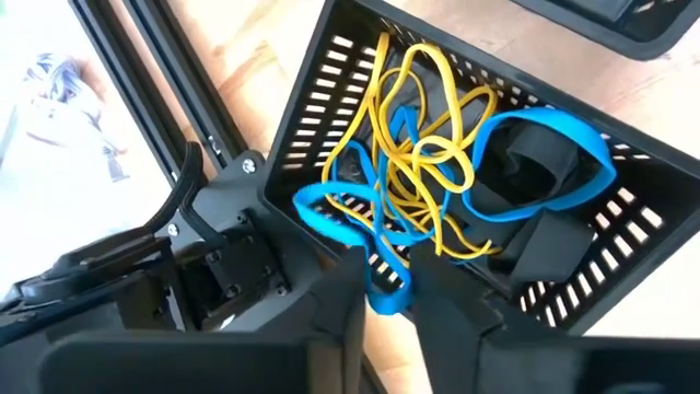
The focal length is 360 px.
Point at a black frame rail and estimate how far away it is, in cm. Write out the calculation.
Location: (105, 32)
Edges: (119, 94), (150, 77)
Size in pixels = sqrt((150 - 119)**2 + (94 - 77)**2) = 35 px
Actual size ~ 2.7 cm
Distance = focal length * actual size / size in pixels = 360 * 2.7 / 35 = 27.8 cm
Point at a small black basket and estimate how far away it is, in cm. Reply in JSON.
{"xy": [642, 215], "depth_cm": 13.0}
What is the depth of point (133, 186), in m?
0.33
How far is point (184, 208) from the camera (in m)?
0.22
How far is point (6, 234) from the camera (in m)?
0.51
